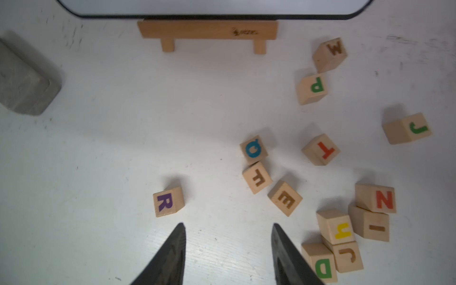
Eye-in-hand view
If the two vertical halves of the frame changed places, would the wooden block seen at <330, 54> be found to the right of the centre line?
no
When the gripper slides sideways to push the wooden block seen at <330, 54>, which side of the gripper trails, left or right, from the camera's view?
left
